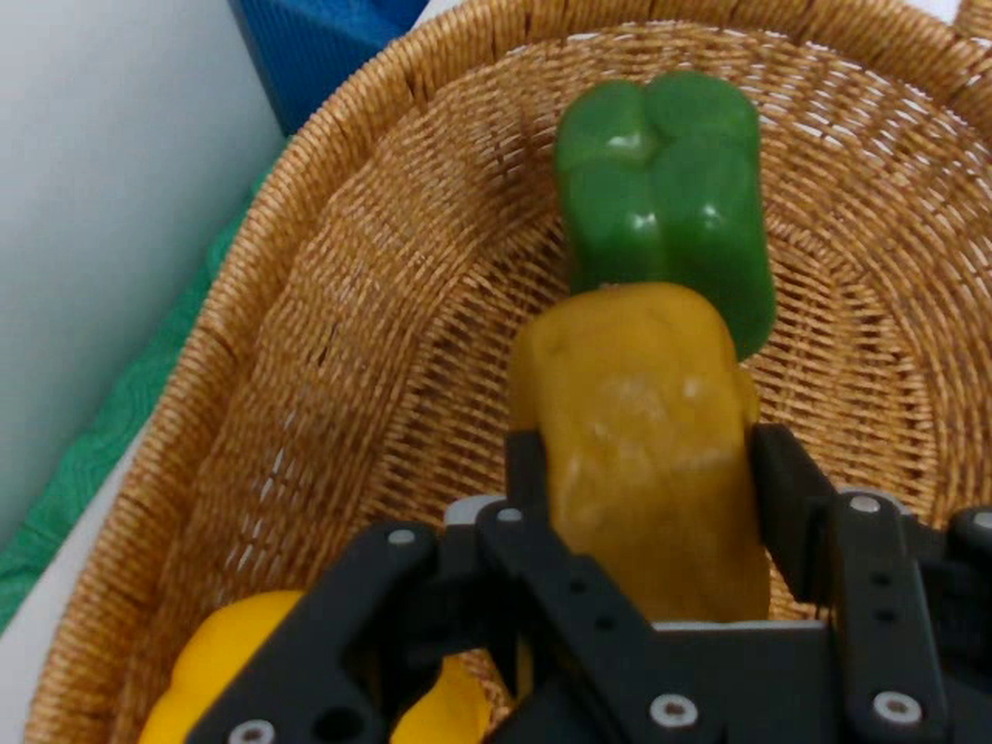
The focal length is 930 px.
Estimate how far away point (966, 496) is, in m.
0.300
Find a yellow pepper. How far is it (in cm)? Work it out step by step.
Position in the image: (631, 386)
Edge pixels: (547, 461), (747, 448)
Apparent span = √((747 − 547)² + (461 − 448)²) = 200 px
Actual span ≈ 3.9 cm
Distance = focal length × actual span / apparent span = 930 × 3.9 / 200 = 18.1 cm
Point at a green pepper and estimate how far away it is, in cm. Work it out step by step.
Position in the image: (656, 158)
Edge pixels: (566, 229), (762, 210)
Apparent span = √((762 − 566)² + (229 − 210)²) = 197 px
Actual span ≈ 5.3 cm
Distance = focal length × actual span / apparent span = 930 × 5.3 / 197 = 25.0 cm
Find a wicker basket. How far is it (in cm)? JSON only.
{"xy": [332, 403], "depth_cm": 29.9}
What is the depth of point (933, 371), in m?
0.315
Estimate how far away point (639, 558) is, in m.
0.175
